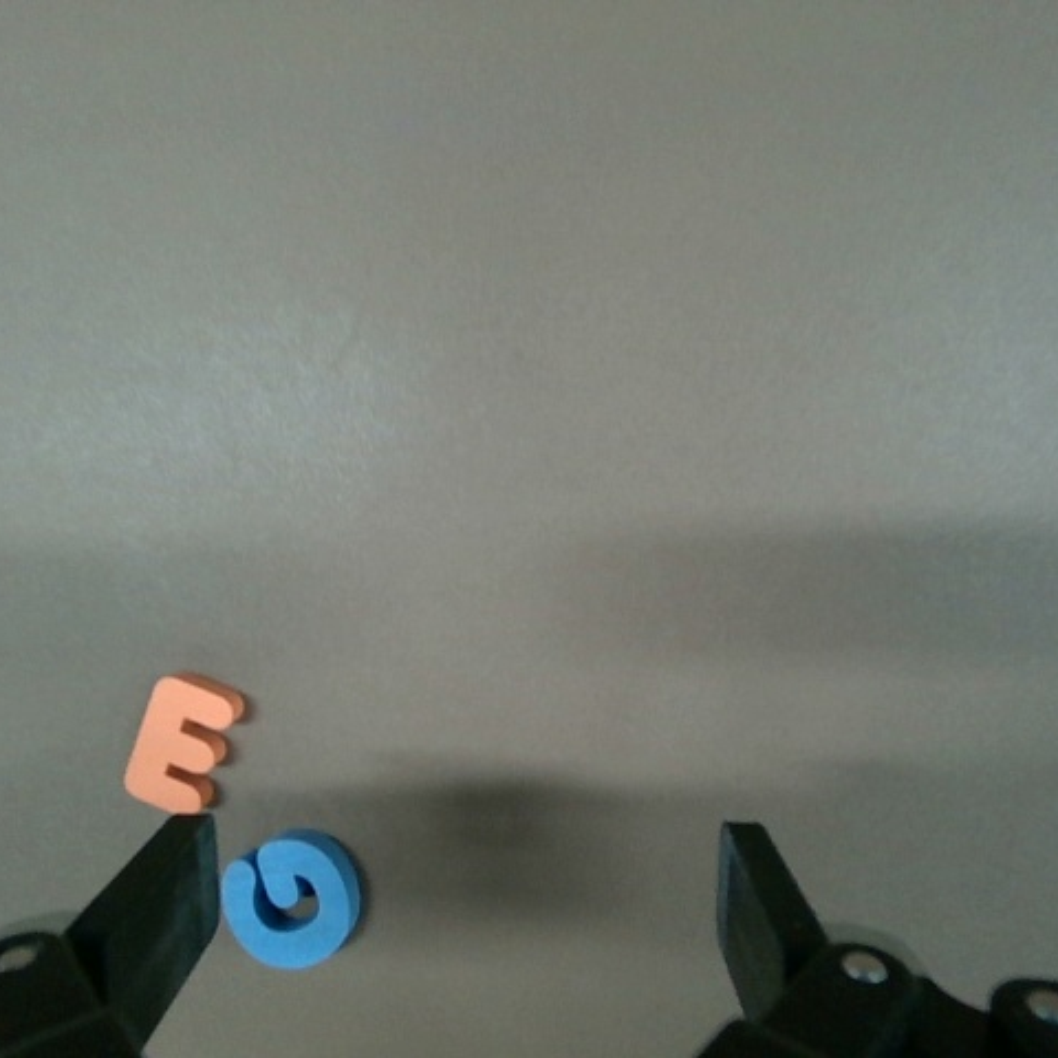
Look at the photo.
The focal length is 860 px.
measured depth of the round blue toy letter:
8.0 inches
the round blue toy letter real width:
1.3 inches
